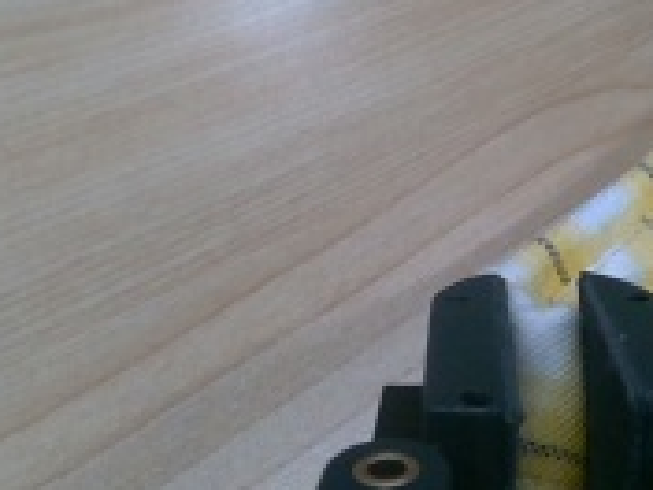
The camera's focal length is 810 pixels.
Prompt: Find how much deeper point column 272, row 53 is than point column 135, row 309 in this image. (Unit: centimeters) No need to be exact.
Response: 4

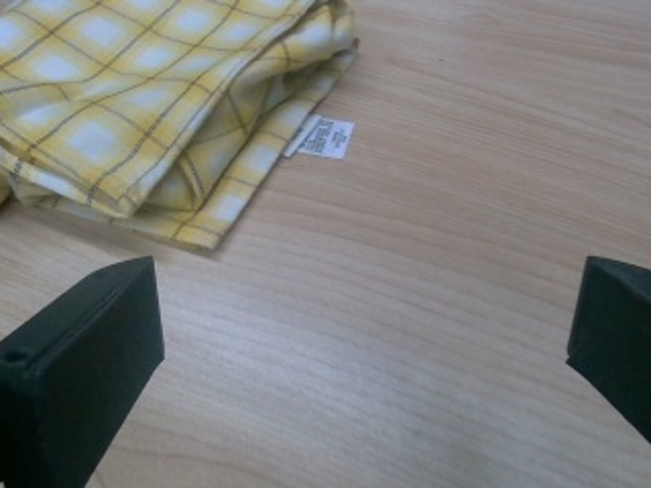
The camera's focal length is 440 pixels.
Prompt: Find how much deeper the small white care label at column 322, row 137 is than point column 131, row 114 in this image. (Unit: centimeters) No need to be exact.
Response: 4

